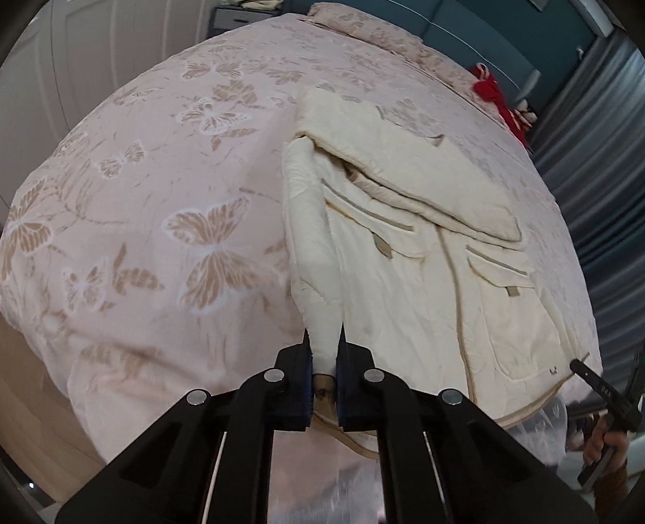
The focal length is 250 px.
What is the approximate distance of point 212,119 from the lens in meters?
0.32

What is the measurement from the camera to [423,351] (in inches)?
9.09

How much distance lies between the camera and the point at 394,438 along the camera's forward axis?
0.169ft

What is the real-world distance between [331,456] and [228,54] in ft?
2.62

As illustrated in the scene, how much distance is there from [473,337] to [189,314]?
1.042 ft

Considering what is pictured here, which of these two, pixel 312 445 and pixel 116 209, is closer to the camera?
pixel 312 445

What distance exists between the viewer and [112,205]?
20.8cm

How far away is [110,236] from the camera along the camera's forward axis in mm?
194

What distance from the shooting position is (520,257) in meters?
0.38

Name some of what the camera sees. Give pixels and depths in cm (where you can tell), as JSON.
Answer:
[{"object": "cream padded jacket", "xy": [411, 257], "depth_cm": 28.0}, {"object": "red cloth", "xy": [501, 101], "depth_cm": 111.4}, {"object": "grey curtain", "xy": [596, 178]}]

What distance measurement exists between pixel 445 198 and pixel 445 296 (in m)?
0.15

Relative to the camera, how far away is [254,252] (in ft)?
0.82

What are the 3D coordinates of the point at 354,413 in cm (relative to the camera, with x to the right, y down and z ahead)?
(0.9, 4.5, 6.6)

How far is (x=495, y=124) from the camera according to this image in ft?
3.65

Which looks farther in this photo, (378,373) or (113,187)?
(113,187)

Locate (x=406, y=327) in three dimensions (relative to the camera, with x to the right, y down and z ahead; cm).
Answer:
(8.3, 6.5, 23.5)

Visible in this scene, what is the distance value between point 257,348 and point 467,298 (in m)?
0.26

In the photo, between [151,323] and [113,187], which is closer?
[151,323]
